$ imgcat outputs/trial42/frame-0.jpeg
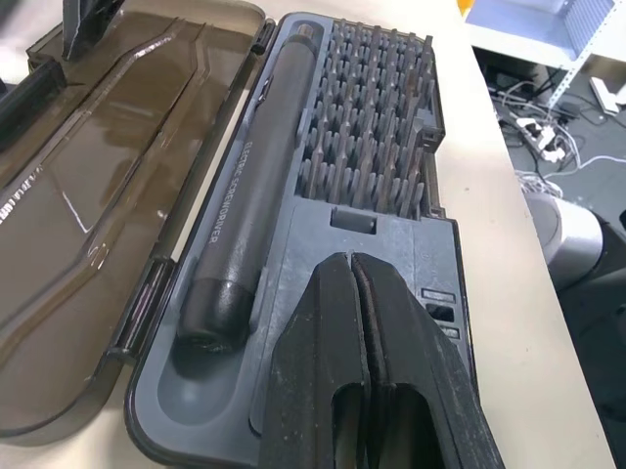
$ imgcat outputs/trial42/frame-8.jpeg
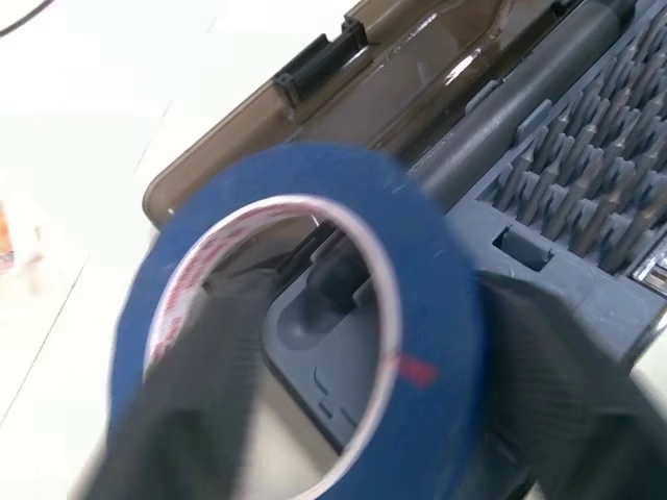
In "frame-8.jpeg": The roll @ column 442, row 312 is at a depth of 3.2 inches.
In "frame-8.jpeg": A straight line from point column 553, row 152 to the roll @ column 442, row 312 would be 2.8 inches long.
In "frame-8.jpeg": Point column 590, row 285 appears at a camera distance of 3.9 inches.
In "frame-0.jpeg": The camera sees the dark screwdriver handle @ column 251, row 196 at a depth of 5.0 inches.
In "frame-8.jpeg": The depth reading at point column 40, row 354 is 6.1 inches.
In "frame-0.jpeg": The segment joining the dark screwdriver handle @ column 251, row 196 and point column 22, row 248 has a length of 2.6 inches.
